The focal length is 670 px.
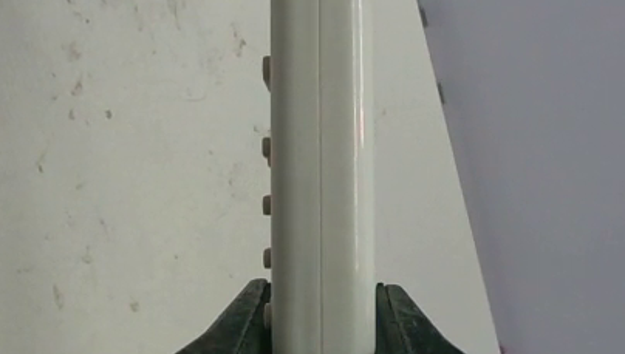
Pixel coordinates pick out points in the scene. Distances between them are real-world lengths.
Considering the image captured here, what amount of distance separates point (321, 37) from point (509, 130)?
2.337ft

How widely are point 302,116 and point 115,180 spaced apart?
24.5 cm

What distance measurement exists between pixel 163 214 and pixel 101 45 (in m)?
0.089

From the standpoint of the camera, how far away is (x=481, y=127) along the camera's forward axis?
79.2cm

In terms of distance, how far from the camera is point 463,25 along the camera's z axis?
2.508 ft

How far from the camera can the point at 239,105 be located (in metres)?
0.424

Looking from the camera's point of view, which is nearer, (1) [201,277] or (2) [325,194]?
(2) [325,194]

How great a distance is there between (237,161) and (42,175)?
14.2 centimetres

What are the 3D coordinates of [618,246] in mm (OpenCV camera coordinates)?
(352, 80, 756)

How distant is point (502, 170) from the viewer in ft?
2.614

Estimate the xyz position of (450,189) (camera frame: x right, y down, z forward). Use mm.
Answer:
(156, 14, 751)

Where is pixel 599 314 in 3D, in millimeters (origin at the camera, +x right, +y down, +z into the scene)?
(347, 166, 791)

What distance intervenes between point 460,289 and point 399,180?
0.183m

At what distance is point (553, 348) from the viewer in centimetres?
83.6

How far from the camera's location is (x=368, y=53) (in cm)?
10.5

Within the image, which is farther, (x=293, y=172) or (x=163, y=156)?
(x=163, y=156)

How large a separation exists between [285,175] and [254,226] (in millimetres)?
322

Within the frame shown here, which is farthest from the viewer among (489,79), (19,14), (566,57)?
(489,79)

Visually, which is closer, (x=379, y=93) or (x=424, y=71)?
(x=379, y=93)

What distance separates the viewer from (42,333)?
282 mm

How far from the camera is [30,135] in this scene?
0.956 ft

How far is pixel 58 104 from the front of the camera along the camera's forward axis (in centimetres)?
30.6

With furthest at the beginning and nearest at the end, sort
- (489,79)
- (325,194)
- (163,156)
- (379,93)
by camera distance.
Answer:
(489,79)
(379,93)
(163,156)
(325,194)
